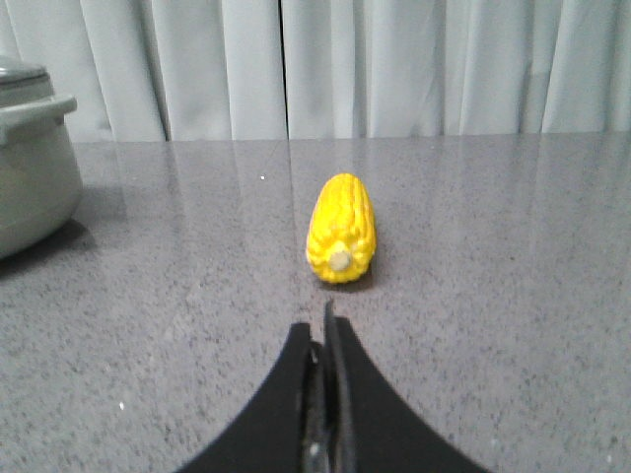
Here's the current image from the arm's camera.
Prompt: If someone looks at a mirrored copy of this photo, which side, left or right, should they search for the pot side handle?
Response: right

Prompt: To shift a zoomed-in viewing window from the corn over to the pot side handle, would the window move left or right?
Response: left

